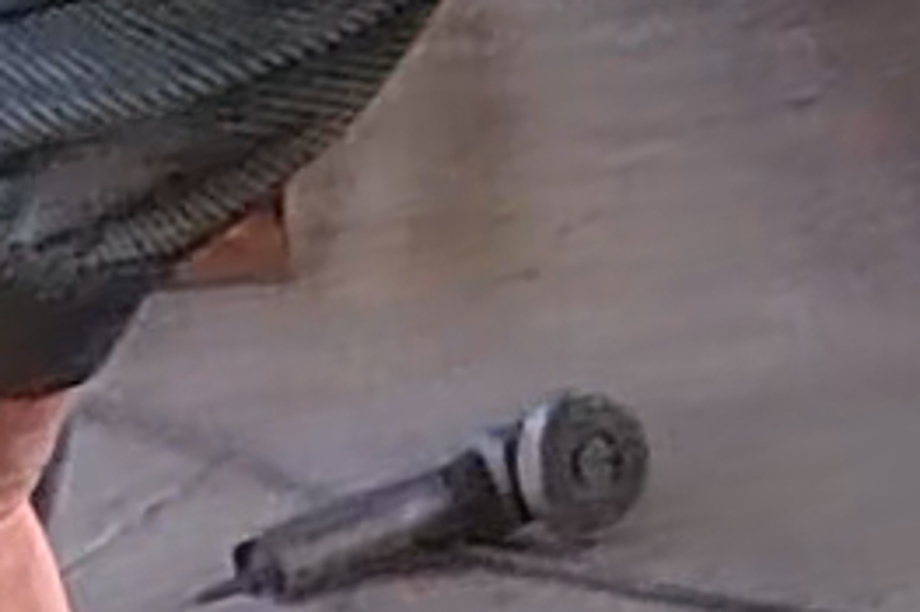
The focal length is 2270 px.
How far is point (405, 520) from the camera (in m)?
1.474
